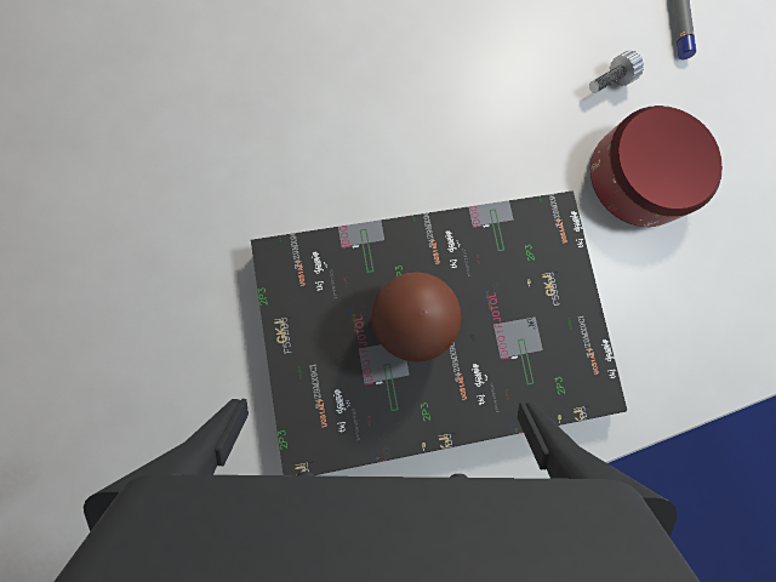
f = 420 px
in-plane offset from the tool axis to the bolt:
Right: 18.4 cm, then up: 13.3 cm.
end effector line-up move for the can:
Right: 19.3 cm, then up: 6.7 cm.
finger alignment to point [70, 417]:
Left: 21.1 cm, then down: 8.9 cm.
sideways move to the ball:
Right: 1.8 cm.
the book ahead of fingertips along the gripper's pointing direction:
12.8 cm.
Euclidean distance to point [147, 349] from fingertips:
21.8 cm.
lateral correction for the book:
Right: 7.5 cm.
